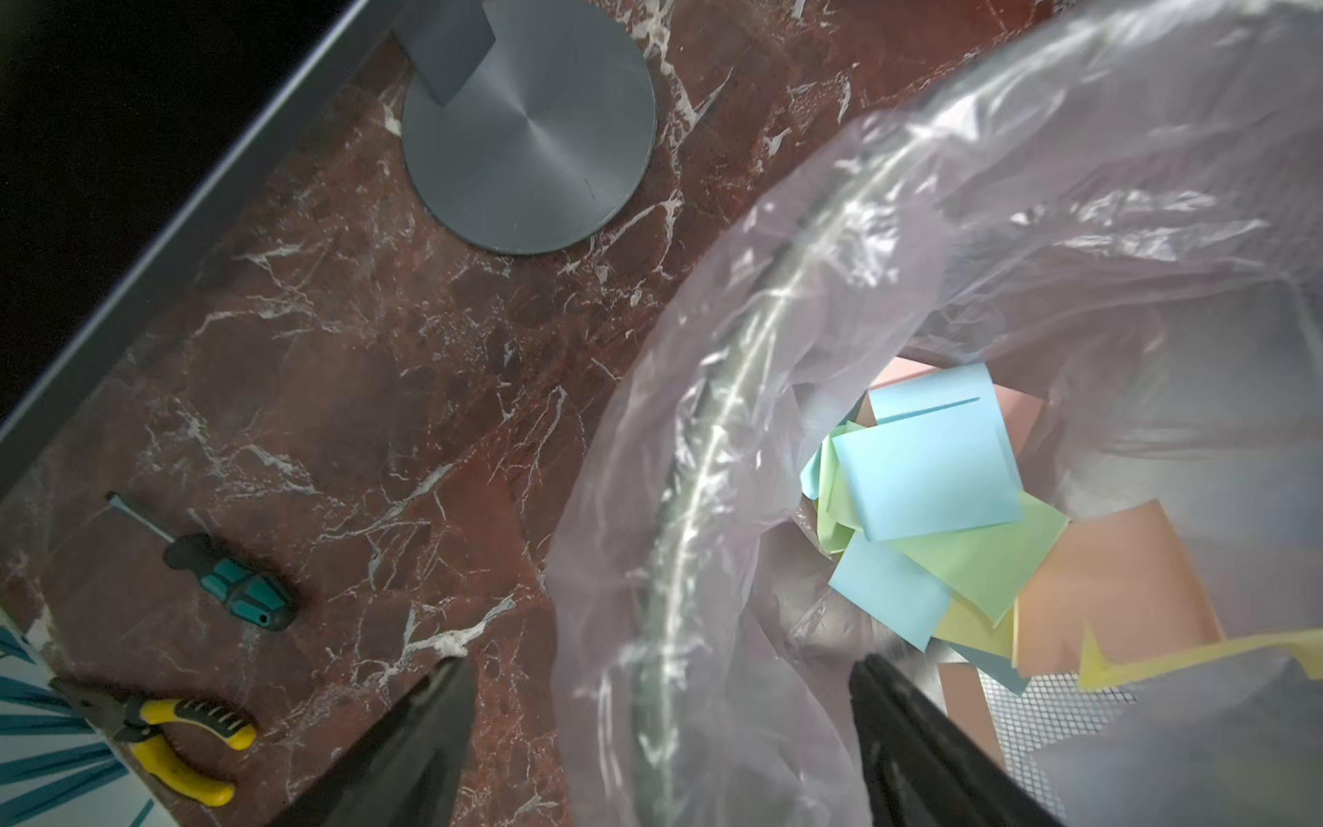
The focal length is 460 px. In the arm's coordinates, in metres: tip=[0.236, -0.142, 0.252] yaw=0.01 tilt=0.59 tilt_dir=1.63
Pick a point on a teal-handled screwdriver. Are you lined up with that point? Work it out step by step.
Teal-handled screwdriver: at (250, 593)
Going straight down, the gripper lands at: (671, 526)
Offset right in the picture ≈ -0.294 m
Offset up in the picture ≈ -0.041 m
Picture right, in the arm's axes = (cos(yaw), sin(yaw)) = (cos(0.01), sin(0.01)) = (1.000, 0.010)
Picture up, in the arm's axes = (-sin(yaw), cos(yaw)) = (-0.010, 1.000)
Move = offset right * picture right + offset up * picture up = -0.294 * (1.000, 0.010) + (-0.041) * (-0.010, 1.000) = (-0.294, -0.044) m
New position = tip + move = (0.236, -0.142) + (-0.294, -0.044) = (-0.058, -0.186) m
Distance to move = sqrt((-0.294)^2 + (-0.044)^2) = 0.297 m
Lined up (within 0.02 m)? 0.297 >= 0.02, so no
